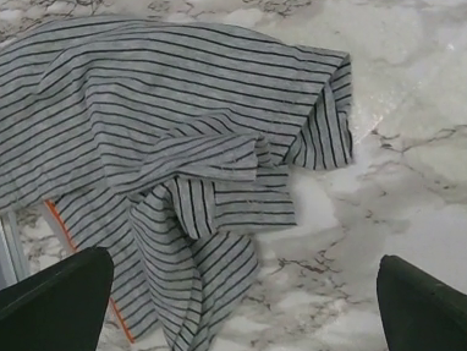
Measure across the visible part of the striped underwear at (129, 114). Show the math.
True span ≈ 19.1 cm
Edge pixels: (25, 35), (279, 228)
Span in pixels = √((279 − 25)² + (228 − 35)²) = 319 px
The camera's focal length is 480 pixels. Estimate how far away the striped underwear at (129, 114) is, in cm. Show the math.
Distance = focal length × true span / span in pixels = 480 × 19.1 / 319 = 28.7 cm
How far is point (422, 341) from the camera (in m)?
0.106
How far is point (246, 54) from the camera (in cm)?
26.4
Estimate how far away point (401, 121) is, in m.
0.263
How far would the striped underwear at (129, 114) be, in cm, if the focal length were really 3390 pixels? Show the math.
Distance = focal length × true span / span in pixels = 3390 × 19.1 / 319 = 203.0 cm
